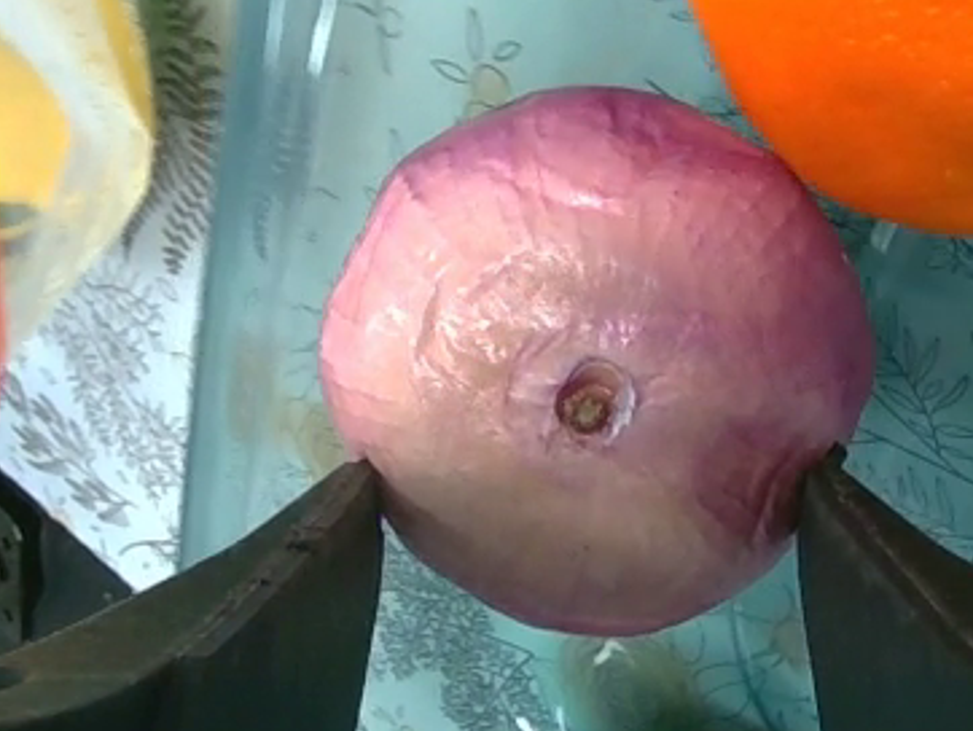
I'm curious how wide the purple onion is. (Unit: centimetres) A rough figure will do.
7 cm
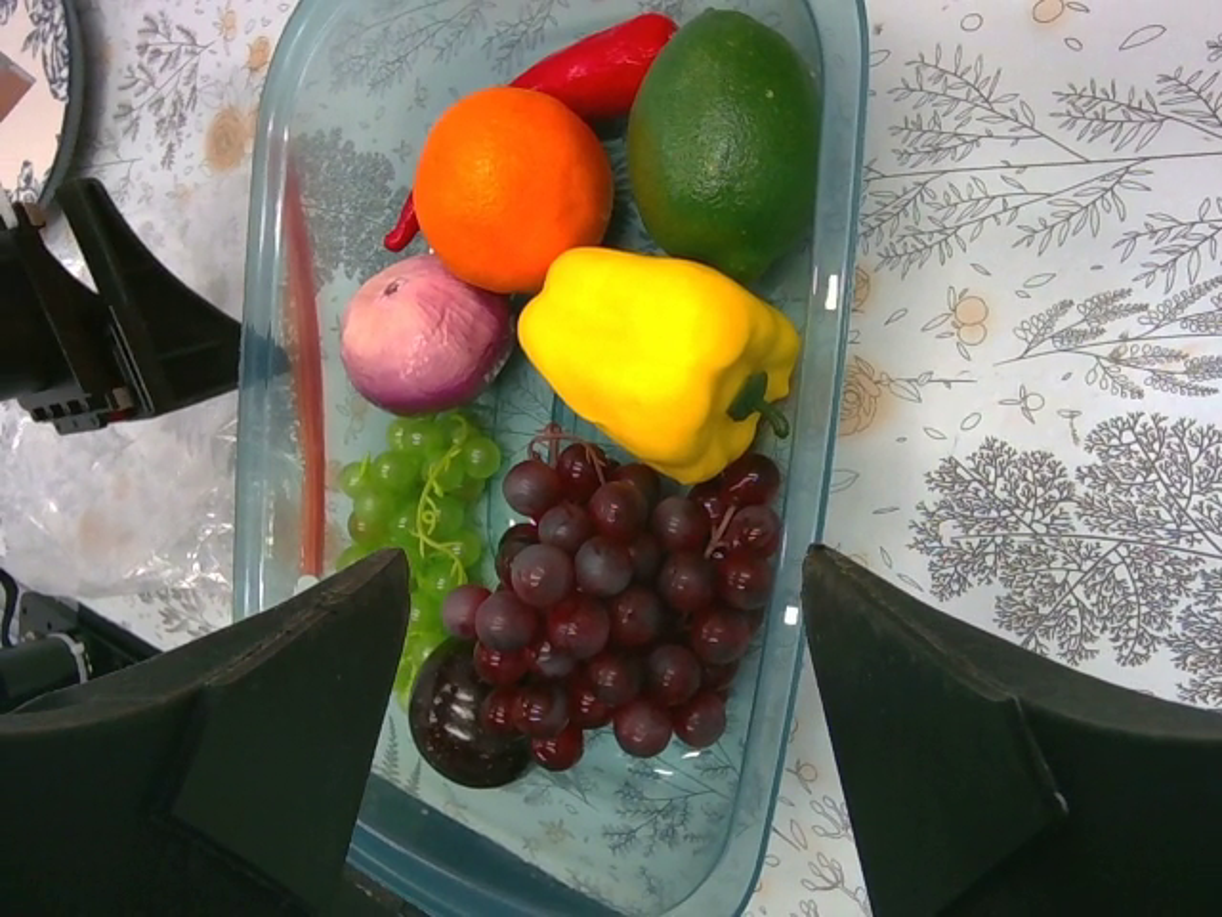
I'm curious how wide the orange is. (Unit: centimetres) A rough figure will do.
7 cm
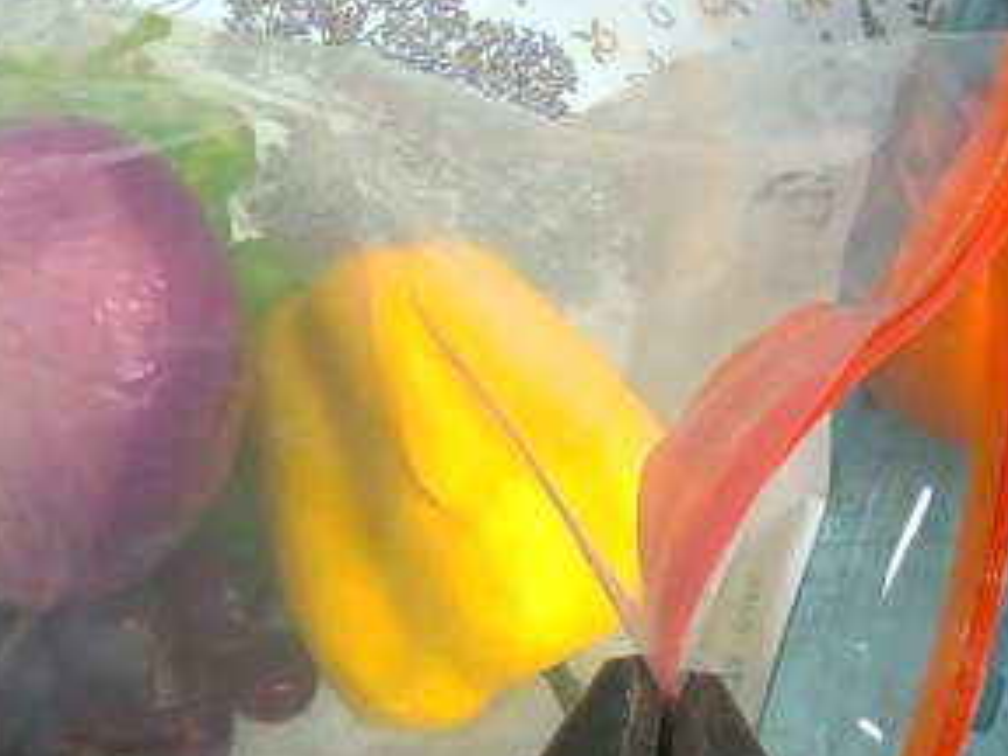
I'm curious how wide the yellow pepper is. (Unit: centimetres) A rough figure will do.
7 cm
